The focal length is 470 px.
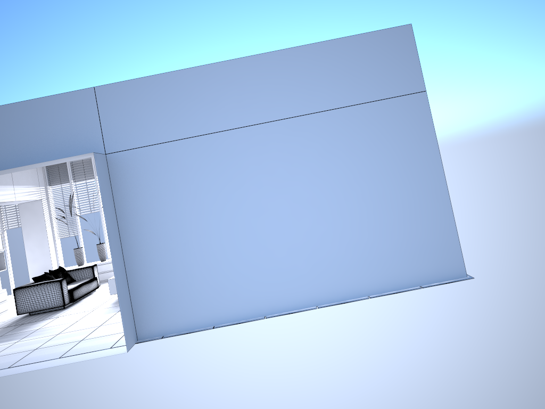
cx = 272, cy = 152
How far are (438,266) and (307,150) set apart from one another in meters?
2.03

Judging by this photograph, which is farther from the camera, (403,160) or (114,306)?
(114,306)

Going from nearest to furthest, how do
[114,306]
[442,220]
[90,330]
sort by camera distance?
[442,220] < [90,330] < [114,306]

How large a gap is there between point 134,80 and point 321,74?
2.25 meters

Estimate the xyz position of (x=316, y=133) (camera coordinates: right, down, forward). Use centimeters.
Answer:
(52, -22, 558)

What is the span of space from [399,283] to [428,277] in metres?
0.35

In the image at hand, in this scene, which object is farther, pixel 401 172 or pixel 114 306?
pixel 114 306

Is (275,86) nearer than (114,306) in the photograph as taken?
Yes

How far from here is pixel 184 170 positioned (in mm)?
5583

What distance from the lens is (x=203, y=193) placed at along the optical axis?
18.2ft

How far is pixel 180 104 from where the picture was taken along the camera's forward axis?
564 centimetres

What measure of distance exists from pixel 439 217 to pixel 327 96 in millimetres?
1927

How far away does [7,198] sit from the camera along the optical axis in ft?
33.3

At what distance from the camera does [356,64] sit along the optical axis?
18.4 ft

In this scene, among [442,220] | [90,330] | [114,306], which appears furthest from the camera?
[114,306]

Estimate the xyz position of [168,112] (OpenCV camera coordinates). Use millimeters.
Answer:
(-1249, -476, 5633)

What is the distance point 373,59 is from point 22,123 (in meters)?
4.31

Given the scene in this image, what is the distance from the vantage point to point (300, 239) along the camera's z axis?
5.50 metres

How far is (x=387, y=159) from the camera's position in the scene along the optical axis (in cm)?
554

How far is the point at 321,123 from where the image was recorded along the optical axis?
5584mm

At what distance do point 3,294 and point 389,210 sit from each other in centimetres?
815

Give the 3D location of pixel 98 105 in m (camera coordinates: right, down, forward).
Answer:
(-2.10, -0.56, 5.66)

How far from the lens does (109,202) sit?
215 inches
